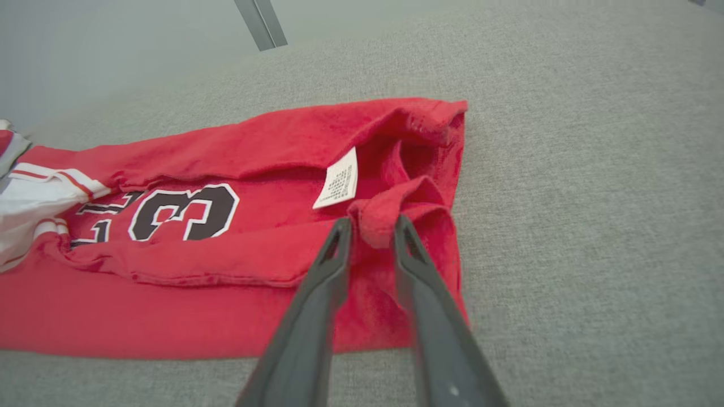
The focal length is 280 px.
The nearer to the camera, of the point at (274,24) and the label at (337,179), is the label at (337,179).
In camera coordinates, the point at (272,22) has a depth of 63.4 centimetres.
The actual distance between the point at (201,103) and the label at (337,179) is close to 23.0 centimetres.
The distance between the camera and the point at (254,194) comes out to 18.2 centimetres.
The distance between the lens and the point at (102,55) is 67.3 centimetres.
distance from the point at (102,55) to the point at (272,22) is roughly 45.6 centimetres
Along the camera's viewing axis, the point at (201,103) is 28.9 centimetres out.
